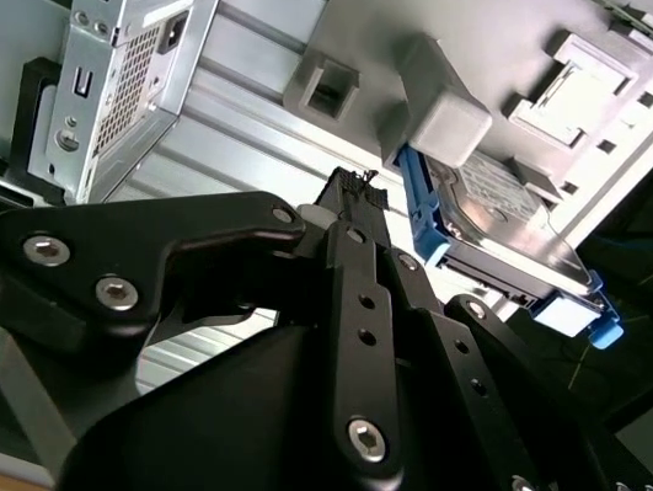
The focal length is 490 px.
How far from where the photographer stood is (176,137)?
37.0cm

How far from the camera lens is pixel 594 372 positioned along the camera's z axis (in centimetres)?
158.0

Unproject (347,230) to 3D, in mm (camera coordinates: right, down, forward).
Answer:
(5, -4, 127)

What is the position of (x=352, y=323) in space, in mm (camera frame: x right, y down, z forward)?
(5, 14, 87)

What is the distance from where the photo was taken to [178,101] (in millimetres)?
345

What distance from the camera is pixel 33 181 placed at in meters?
0.21

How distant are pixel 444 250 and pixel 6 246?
0.18m

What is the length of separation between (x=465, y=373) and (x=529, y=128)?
293 millimetres

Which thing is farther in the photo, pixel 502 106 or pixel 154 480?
pixel 502 106

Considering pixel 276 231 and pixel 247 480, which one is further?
pixel 276 231

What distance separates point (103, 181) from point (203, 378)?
0.21 metres

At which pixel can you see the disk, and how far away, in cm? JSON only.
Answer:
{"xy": [494, 220], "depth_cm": 25.6}

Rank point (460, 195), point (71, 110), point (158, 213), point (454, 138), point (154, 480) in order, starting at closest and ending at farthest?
point (154, 480), point (158, 213), point (71, 110), point (454, 138), point (460, 195)

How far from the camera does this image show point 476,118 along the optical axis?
0.21m

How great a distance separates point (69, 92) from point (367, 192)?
119 mm

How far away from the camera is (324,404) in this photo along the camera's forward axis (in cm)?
6.8

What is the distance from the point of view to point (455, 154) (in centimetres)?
21.6

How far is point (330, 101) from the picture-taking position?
320 millimetres
